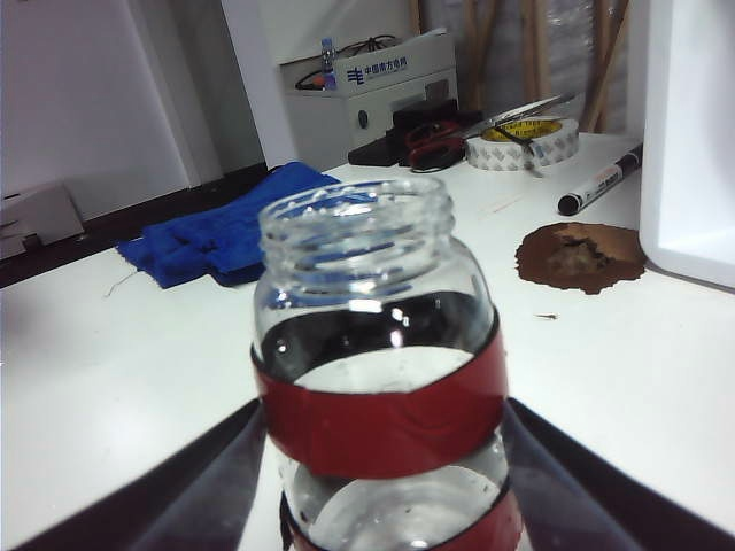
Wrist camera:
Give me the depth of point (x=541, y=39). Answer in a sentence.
Point (x=541, y=39) lies at roughly 81.9 inches from the camera.

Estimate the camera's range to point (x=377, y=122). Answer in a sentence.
Along the camera's viewing axis, point (x=377, y=122) is 70.3 inches out.

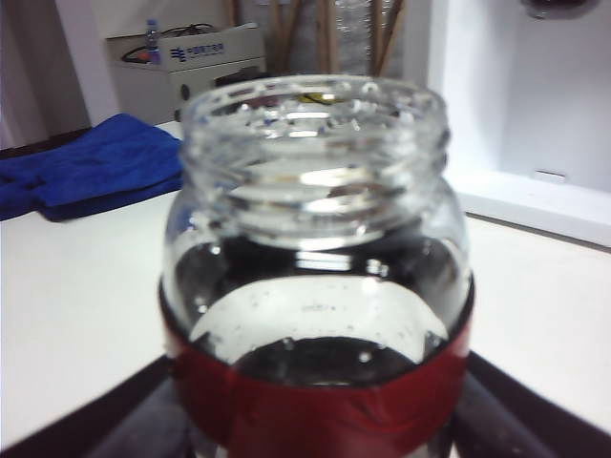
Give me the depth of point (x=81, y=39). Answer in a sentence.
Point (x=81, y=39) lies at roughly 75.0 inches from the camera.

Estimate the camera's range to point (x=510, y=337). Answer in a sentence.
Along the camera's viewing axis, point (x=510, y=337) is 8.1 inches out.

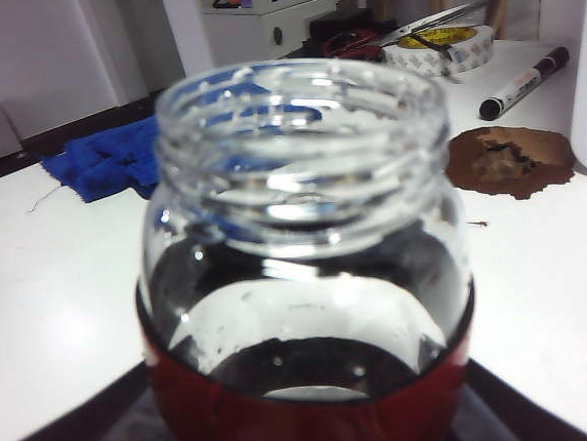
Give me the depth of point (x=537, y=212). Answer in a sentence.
Point (x=537, y=212) lies at roughly 10.1 inches from the camera.

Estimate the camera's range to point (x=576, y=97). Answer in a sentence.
Along the camera's viewing axis, point (x=576, y=97) is 10.2 inches out.

